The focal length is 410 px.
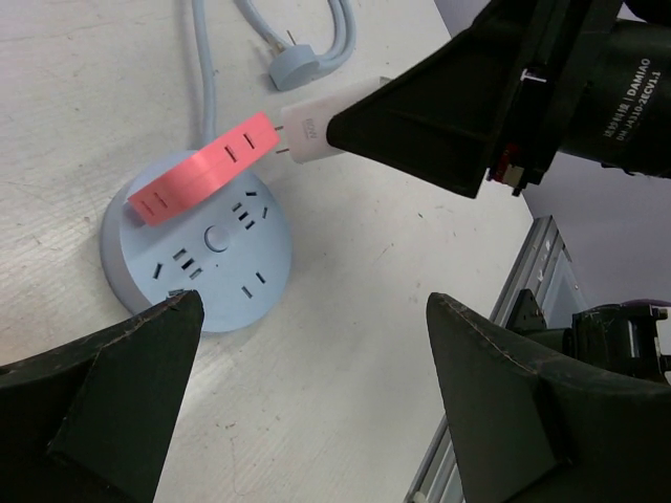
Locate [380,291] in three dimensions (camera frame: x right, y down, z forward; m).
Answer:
(0.044, 0.031, 0.350)

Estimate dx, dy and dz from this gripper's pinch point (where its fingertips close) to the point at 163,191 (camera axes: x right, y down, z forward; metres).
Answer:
(-0.060, -0.042, 0.013)

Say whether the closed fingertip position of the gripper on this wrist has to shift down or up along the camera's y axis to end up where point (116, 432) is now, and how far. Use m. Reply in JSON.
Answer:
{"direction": "down", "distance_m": 0.024}

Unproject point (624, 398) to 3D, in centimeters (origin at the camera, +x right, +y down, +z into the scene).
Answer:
(3.6, 1.7, 4.9)

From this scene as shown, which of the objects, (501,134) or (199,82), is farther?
(199,82)

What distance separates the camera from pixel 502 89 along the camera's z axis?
15.9cm

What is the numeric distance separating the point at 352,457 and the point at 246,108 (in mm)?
260

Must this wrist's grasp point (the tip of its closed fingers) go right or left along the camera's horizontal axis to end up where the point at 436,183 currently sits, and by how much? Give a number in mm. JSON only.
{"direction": "right", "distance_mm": 53}

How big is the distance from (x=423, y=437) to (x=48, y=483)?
0.327 metres

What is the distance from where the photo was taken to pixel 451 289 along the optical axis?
0.427 metres

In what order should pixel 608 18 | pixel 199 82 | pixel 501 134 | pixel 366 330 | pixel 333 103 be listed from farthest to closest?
pixel 366 330 > pixel 199 82 > pixel 333 103 > pixel 501 134 > pixel 608 18

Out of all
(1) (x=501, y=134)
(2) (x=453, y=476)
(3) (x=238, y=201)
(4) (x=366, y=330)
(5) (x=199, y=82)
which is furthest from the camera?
(2) (x=453, y=476)

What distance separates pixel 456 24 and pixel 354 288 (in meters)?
0.467

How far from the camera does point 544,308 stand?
0.584m

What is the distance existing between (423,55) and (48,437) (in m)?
0.529

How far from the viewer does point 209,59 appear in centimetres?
27.3

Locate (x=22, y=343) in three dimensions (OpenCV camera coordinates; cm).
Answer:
(-13.4, 3.8, 17.8)

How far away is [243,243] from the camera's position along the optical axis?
0.234 metres

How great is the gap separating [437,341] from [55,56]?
0.234 metres

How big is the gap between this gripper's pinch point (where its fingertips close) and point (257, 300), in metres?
0.092

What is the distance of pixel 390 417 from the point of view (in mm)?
327

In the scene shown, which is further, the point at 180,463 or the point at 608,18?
the point at 180,463

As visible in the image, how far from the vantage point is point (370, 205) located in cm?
36.4

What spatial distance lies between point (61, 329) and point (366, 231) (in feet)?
0.768

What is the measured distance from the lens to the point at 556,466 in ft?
0.214

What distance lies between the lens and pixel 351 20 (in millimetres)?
394
